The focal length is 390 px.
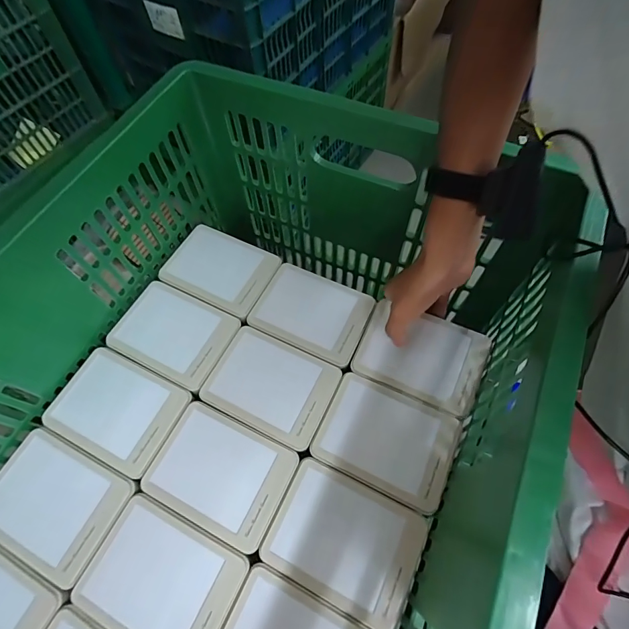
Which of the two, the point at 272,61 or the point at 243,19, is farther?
the point at 272,61

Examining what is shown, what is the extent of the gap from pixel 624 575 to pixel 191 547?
0.395 meters

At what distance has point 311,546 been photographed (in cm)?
37.5

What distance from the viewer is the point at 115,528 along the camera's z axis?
385mm

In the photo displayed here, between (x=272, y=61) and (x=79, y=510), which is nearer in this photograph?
(x=79, y=510)

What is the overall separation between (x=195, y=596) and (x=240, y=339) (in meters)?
0.256

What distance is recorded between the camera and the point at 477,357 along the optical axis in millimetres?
442

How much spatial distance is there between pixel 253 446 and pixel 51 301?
27.3 centimetres

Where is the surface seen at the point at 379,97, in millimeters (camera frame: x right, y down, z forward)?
(210, -699, 1257)

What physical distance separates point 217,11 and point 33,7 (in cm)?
42.1

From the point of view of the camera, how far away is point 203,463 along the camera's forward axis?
41.3 centimetres

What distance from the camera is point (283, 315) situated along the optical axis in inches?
19.22

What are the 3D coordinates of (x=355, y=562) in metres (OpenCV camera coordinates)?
(0.038, 0.233, 0.368)

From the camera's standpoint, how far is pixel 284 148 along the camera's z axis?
0.482 m

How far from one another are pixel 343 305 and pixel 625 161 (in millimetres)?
308

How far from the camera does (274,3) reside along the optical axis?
712 millimetres

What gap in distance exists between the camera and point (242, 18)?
0.669 metres

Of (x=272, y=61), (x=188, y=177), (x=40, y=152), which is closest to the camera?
(x=188, y=177)

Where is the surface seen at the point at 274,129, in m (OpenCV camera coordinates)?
(-0.047, -0.220, 0.463)

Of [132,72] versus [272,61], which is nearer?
[272,61]

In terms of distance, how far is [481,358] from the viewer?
17.37 inches

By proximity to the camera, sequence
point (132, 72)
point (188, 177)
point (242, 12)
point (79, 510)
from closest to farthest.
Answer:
point (79, 510) → point (188, 177) → point (242, 12) → point (132, 72)

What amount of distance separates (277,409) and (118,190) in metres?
0.300
